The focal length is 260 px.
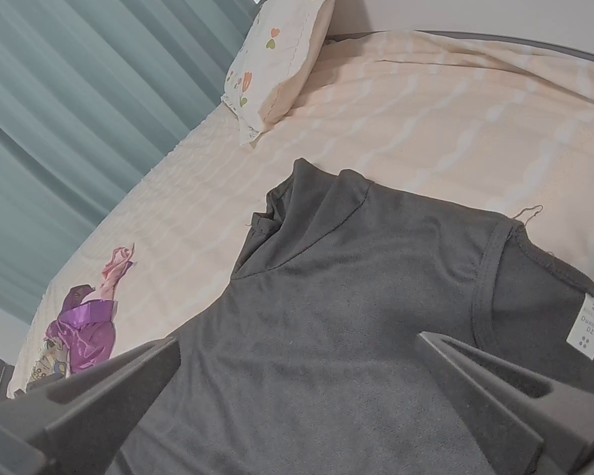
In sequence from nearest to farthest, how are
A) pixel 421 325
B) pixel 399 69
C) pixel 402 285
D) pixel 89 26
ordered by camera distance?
1. pixel 421 325
2. pixel 402 285
3. pixel 399 69
4. pixel 89 26

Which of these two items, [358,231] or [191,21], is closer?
[358,231]

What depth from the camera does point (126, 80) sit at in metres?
1.048

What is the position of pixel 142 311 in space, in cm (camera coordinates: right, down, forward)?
(-24.9, 12.4, 37.9)

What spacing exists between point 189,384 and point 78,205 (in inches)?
67.11

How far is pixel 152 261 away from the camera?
460 mm

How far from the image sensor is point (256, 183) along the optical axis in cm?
39.3

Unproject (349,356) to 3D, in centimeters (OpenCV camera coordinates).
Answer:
(3.7, 8.4, 17.4)

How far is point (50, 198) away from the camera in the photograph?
1.221m

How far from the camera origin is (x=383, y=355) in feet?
0.531

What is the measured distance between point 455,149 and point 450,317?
16.5 centimetres

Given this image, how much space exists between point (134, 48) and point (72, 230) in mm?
1207

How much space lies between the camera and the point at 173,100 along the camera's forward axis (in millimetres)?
1214

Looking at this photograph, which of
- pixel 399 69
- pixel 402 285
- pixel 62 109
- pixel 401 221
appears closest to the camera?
pixel 402 285

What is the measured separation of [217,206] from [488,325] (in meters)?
0.400

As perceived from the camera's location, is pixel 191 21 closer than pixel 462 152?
No

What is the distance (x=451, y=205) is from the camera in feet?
0.608

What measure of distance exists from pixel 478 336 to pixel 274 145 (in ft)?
1.303

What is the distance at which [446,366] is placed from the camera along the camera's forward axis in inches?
2.89

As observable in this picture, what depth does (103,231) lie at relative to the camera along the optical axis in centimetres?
99.0

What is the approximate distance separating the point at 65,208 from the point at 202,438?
70.92 inches

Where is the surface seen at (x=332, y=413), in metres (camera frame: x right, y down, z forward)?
(0.024, 0.118, 0.157)

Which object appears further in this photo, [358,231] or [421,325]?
[358,231]
